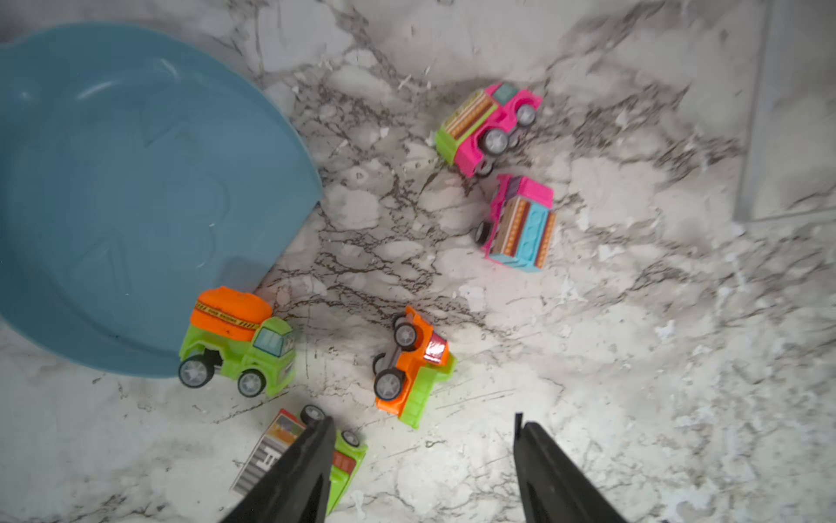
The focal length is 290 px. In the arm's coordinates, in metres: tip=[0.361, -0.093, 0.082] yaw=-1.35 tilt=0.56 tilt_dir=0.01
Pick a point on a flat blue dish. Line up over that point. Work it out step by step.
Flat blue dish: at (112, 194)
Where the gripper would land: (410, 387)
Offset right in the picture ~ -0.147 m
Offset up in the picture ~ 0.088 m
Picture right, in the arm's axes = (cos(yaw), sin(yaw)) = (cos(-1.35), sin(-1.35)) = (0.219, -0.976)
Picture up, in the arm's axes = (-sin(yaw), cos(yaw)) = (0.976, 0.219)
Move = offset right * picture right + offset up * picture up = -0.147 * (0.219, -0.976) + 0.088 * (0.976, 0.219) = (0.054, 0.163) m
Goal = tip + move = (0.361, -0.093) + (0.054, 0.163) = (0.415, 0.070) m
Distance to move = sqrt(0.054**2 + 0.163**2) = 0.172 m
Lined up to begin with (within 0.02 m)? 0.172 >= 0.02, so no
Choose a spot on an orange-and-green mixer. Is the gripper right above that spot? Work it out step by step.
Orange-and-green mixer: at (237, 342)
Where the gripper would land: (410, 387)
Offset right in the picture ~ -0.079 m
Offset up in the picture ~ 0.021 m
Picture right, in the arm's axes = (cos(yaw), sin(yaw)) = (cos(-1.35), sin(-1.35)) = (0.219, -0.976)
Picture up, in the arm's axes = (-sin(yaw), cos(yaw)) = (0.976, 0.219)
Move = offset right * picture right + offset up * picture up = -0.079 * (0.219, -0.976) + 0.021 * (0.976, 0.219) = (0.003, 0.082) m
Goal = tip + move = (0.361, -0.093) + (0.003, 0.082) = (0.364, -0.011) m
Distance to move = sqrt(0.003**2 + 0.082**2) = 0.082 m
Lined up (within 0.02 m)? 0.082 >= 0.02, so no
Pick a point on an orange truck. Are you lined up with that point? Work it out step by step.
Orange truck: at (411, 367)
Where the gripper would land: (410, 387)
Offset right in the picture ~ 0.001 m
Offset up in the picture ~ 0.008 m
Picture right, in the arm's axes = (cos(yaw), sin(yaw)) = (cos(-1.35), sin(-1.35)) = (0.219, -0.976)
Picture up, in the arm's axes = (-sin(yaw), cos(yaw)) = (0.976, 0.219)
Move = offset right * picture right + offset up * picture up = 0.001 * (0.219, -0.976) + 0.008 * (0.976, 0.219) = (0.008, 0.001) m
Goal = tip + move = (0.361, -0.093) + (0.008, 0.001) = (0.369, -0.092) m
Distance to move = sqrt(0.008**2 + 0.001**2) = 0.008 m
Lined up (within 0.02 m)? 0.008 < 0.02, so yes
